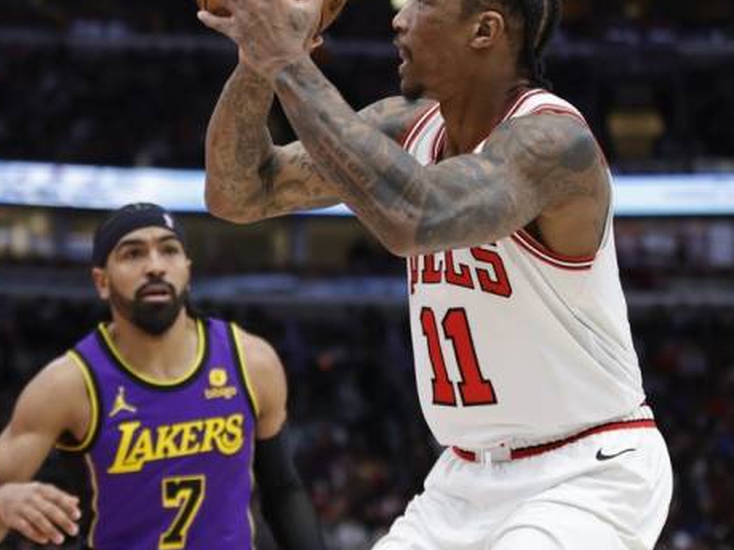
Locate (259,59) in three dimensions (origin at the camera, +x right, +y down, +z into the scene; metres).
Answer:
(-0.23, -0.46, 3.92)

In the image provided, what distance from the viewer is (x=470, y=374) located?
167 inches

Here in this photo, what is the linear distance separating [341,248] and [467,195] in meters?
26.9

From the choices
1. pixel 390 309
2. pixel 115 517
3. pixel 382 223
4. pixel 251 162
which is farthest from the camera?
pixel 390 309

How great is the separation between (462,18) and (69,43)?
1012 inches

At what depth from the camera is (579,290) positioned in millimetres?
4212

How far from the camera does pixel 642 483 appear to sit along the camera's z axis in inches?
167

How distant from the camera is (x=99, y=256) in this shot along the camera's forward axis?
6.37m

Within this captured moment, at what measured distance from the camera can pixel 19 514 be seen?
15.8 feet

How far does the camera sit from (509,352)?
165 inches

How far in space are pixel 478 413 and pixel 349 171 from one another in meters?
0.72

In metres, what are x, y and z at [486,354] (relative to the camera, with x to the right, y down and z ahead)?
(0.28, 0.18, 4.21)

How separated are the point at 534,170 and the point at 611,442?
2.27 ft

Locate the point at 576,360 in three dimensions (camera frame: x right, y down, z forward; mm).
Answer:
(482, 197, 4224)

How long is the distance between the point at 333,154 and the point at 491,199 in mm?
351

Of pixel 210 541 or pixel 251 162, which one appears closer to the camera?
pixel 251 162

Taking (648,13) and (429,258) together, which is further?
(648,13)

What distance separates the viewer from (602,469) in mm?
4216

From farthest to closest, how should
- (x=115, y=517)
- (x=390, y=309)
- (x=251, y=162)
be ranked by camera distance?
1. (x=390, y=309)
2. (x=115, y=517)
3. (x=251, y=162)

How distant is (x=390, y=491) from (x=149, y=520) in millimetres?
16751

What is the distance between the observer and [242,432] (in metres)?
6.25

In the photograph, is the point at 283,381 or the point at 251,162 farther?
the point at 283,381

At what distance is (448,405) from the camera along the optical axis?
169 inches
